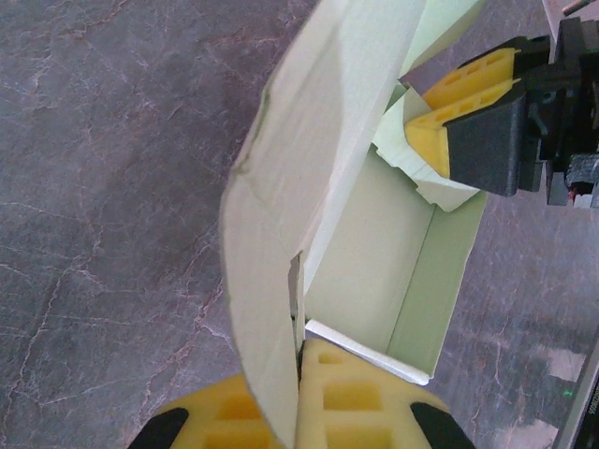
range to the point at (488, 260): 13.1 inches
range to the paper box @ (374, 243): 9.5 inches
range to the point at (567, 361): 16.5 inches
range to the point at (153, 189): 6.9 inches
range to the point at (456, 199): 9.8 inches
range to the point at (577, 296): 17.3 inches
